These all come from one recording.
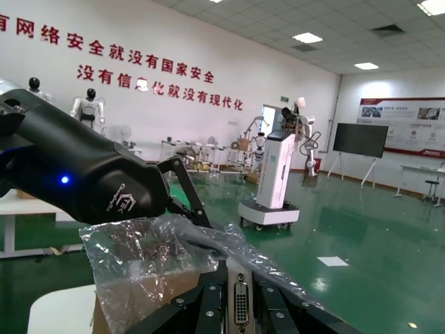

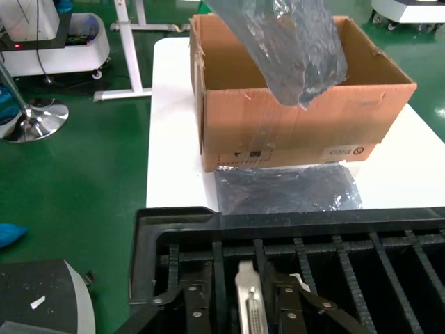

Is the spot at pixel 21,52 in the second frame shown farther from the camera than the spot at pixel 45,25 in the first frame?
No

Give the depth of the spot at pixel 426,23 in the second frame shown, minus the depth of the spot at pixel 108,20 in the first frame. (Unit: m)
-2.70 m

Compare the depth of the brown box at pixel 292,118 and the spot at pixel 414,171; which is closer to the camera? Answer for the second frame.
The brown box at pixel 292,118

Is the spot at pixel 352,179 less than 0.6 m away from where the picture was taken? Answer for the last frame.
Yes

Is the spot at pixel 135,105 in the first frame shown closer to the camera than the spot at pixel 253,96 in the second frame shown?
No

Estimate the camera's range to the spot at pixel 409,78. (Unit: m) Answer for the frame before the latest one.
7.16 m

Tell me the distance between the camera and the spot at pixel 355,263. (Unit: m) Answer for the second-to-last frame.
2.78 m

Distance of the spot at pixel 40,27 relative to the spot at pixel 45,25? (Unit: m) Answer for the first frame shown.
0.09 m

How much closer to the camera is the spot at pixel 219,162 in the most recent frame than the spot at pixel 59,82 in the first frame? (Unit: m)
4.83 m

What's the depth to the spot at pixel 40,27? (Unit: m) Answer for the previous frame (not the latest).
5.02 m

